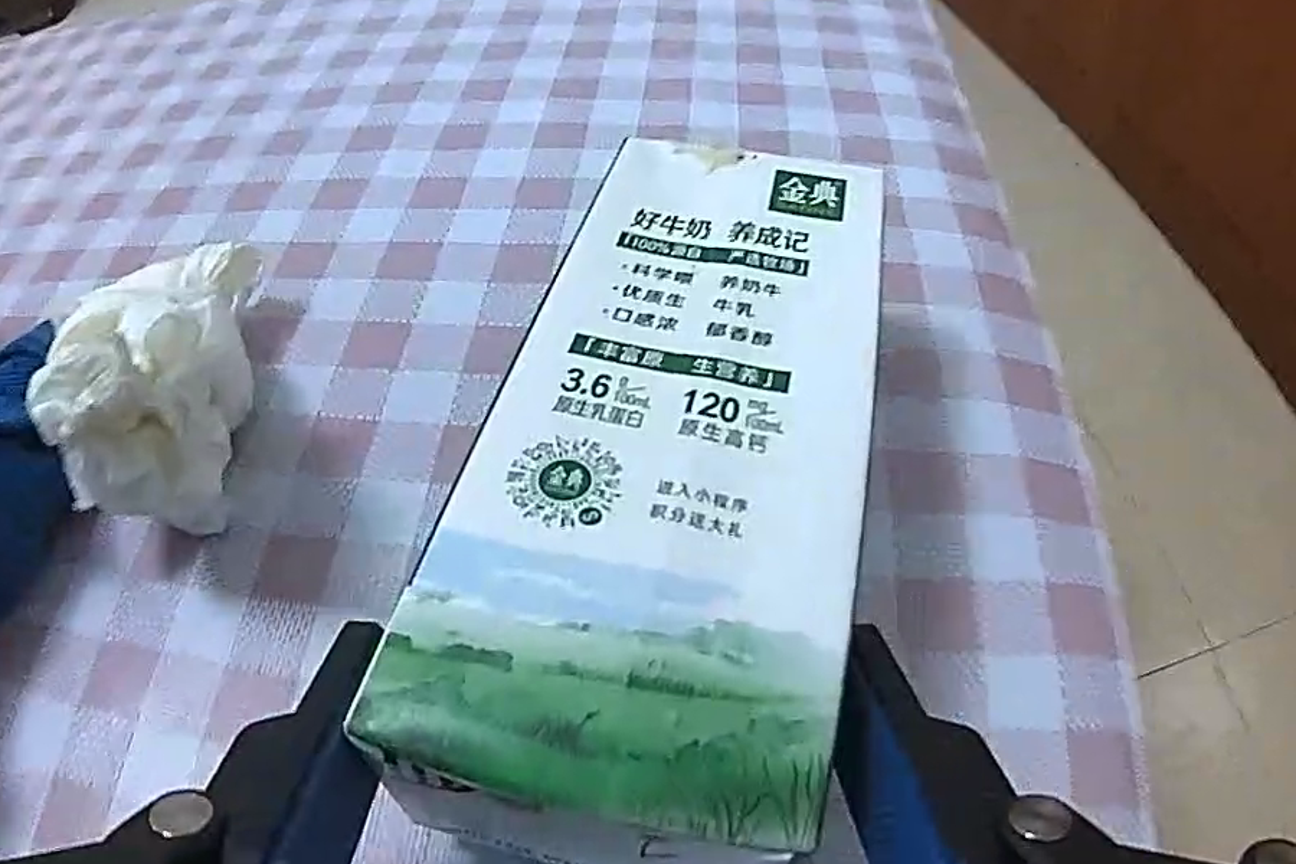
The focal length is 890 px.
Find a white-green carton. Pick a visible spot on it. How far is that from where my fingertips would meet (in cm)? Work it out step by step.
Where the fingertips would meet: pixel (612, 656), depth: about 12.9 cm
White-green carton: pixel (608, 670), depth: about 9.7 cm
Ahead = object depth - fingertip depth = 9.7 - 12.9 = -3.2 cm
Right of the fingertips: about -0.1 cm
Down from the fingertips: about -0.8 cm
Distance = sqrt(ahead^2 + right^2 + down^2) = sqrt((-3.2)^2 + (-0.1)^2 + (-0.8)^2) = 3.3 cm
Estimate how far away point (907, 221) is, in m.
0.211
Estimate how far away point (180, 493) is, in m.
0.143
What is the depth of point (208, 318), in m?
0.144
